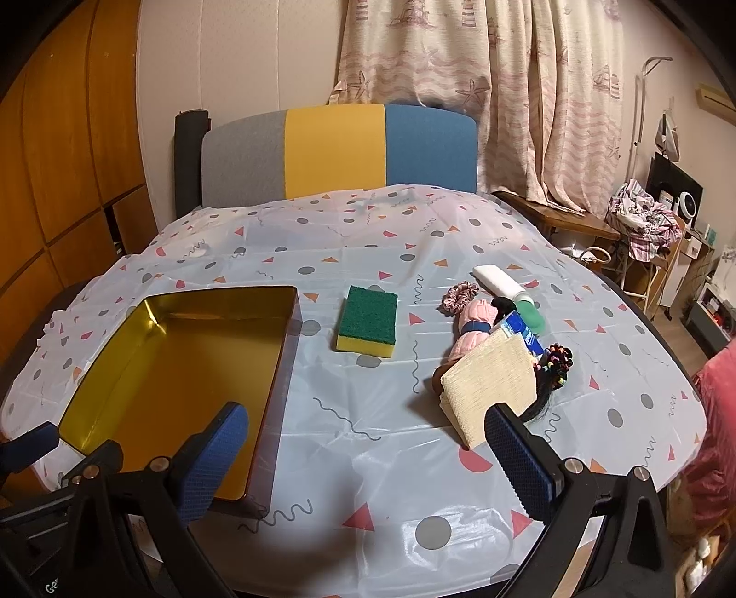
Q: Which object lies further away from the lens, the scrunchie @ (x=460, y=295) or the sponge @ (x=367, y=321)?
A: The scrunchie
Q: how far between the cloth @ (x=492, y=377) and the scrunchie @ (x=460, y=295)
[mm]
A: 210 millimetres
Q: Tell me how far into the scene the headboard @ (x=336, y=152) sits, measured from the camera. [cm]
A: 91.0 centimetres
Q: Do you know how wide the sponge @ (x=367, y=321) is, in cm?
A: 7.0 centimetres
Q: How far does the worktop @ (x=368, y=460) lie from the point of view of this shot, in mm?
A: 235 millimetres
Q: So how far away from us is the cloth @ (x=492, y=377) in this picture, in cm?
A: 24.9 centimetres
